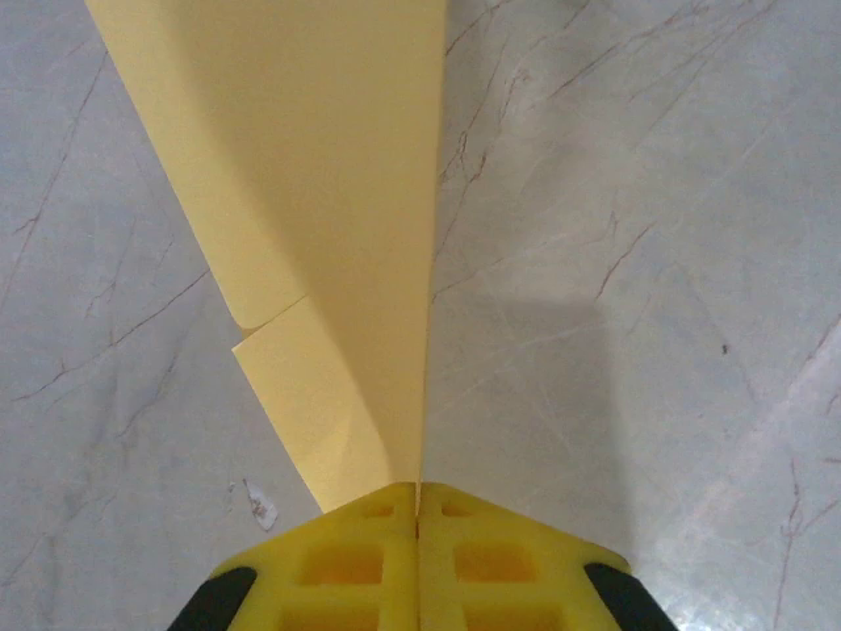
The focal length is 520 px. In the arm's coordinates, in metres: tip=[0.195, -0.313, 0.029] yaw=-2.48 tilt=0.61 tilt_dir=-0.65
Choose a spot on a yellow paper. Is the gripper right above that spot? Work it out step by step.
Yellow paper: pixel (291, 112)
Going straight down, the gripper lands at: (428, 497)
Offset right in the image: about -0.029 m
Offset up in the image: about 0.082 m
Image right, in the arm's axes = (cos(yaw), sin(yaw)) = (cos(-2.48), sin(-2.48)) = (-0.789, -0.614)
Image up, in the arm's axes = (-sin(yaw), cos(yaw)) = (0.614, -0.789)
Move = offset right * image right + offset up * image up = -0.029 * (-0.789, -0.614) + 0.082 * (0.614, -0.789) = (0.073, -0.047) m
Target = tip + move = (0.195, -0.313) + (0.073, -0.047) = (0.268, -0.360) m
Distance to move = sqrt(0.073^2 + (-0.047)^2) = 0.087 m
Lined up (within 0.02 m)? 0.087 >= 0.02, so no
